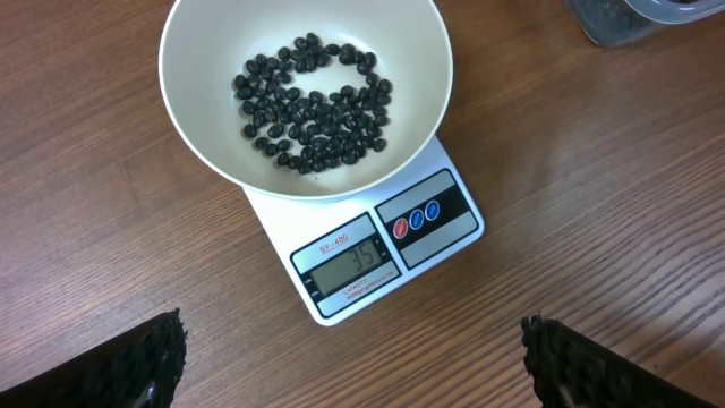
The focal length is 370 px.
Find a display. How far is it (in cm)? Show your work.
Position in the image: (354, 262)
Endpoints: (316, 284), (375, 250)
Size in pixels = √((375 - 316)² + (284 - 250)²) = 68 px
Real size ≈ 5.1 cm
Distance = focal length × real size / size in pixels = 370 × 5.1 / 68 = 27.7 cm
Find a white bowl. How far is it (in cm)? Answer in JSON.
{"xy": [220, 32], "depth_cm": 24.7}
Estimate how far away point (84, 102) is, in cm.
30.0
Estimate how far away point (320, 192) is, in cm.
25.3
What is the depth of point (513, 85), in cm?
33.4
